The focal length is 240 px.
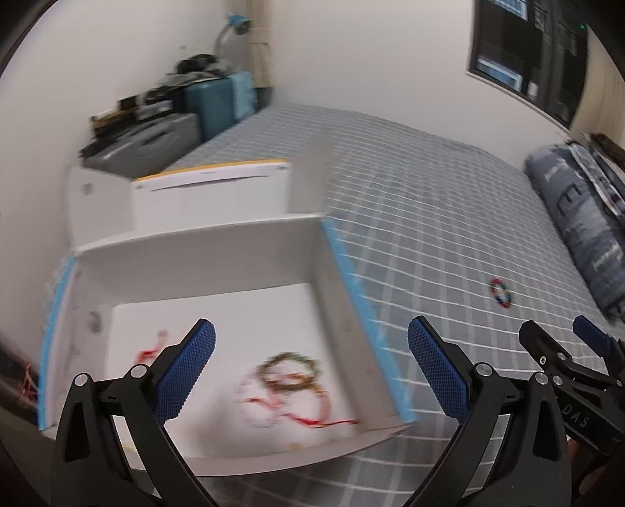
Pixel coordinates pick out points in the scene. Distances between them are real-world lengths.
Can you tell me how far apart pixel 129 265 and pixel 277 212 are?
0.305m

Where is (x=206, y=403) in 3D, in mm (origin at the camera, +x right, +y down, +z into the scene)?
(-118, 168, 218)

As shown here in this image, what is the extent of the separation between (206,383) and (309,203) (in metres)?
0.278

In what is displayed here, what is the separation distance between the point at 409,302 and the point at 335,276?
0.534 feet

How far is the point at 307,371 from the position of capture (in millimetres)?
261

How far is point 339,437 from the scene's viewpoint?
0.206 meters

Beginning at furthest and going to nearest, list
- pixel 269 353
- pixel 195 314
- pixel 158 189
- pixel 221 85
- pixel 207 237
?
1. pixel 221 85
2. pixel 158 189
3. pixel 195 314
4. pixel 269 353
5. pixel 207 237

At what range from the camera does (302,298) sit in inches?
12.99

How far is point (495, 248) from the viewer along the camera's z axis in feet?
1.566

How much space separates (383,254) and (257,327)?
25.2cm

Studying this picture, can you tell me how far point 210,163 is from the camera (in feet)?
2.177

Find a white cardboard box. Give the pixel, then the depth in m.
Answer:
(219, 250), 0.265 m

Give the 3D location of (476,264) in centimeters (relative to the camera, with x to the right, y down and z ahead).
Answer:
(35.3, 1.7, 42.4)

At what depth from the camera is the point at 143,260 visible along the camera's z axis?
24.2 cm

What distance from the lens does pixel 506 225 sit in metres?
0.573

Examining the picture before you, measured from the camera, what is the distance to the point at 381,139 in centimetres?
86.7

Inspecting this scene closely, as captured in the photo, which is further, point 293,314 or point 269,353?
point 293,314

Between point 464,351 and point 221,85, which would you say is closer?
point 464,351
